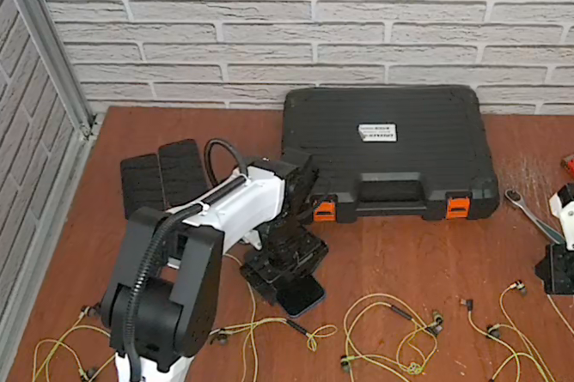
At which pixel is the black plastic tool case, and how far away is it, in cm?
(416, 144), 109.9 cm
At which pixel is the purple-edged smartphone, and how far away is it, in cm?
(142, 189), 111.2 cm
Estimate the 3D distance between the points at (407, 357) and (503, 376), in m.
0.141
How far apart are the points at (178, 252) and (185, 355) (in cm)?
10.2
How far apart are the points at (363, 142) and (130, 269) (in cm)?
57.9
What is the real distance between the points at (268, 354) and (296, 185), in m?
0.291
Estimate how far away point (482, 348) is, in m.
0.939
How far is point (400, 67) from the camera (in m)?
1.181
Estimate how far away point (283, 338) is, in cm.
94.4
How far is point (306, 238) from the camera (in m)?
0.941
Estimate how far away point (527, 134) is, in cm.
122.7
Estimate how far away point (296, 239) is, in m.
0.883
